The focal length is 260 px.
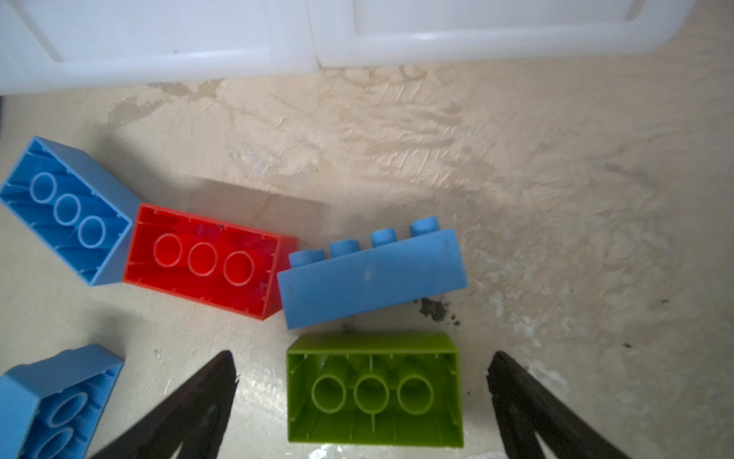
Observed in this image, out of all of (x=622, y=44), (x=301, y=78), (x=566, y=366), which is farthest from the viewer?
(x=301, y=78)

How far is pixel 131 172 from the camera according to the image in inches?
5.33

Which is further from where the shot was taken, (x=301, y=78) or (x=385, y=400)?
(x=301, y=78)

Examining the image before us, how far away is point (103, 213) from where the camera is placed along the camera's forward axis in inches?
4.60

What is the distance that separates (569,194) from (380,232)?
88 mm

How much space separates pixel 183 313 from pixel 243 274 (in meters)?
0.051

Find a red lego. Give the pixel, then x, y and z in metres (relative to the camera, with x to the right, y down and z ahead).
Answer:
(207, 260), at (-0.064, 0.013, 0.107)

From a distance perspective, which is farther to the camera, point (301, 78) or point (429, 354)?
point (301, 78)

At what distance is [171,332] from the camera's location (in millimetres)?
127

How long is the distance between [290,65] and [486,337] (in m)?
0.132

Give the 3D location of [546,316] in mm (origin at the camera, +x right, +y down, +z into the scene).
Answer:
(79, 36, 111)

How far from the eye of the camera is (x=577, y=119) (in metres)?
0.115

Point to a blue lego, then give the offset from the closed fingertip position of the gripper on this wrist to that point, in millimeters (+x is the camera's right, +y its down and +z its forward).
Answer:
[371,274], offset (4, -35, -6)

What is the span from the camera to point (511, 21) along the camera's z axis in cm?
8.5

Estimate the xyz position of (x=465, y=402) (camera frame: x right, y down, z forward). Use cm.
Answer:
(4.4, 7.1, 11.2)

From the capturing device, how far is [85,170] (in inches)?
4.61

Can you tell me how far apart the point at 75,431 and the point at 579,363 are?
23.4cm

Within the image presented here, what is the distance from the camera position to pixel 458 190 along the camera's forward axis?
4.64 inches

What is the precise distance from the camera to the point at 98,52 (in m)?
0.100

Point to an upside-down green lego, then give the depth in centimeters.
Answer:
(375,391), 10.1 centimeters
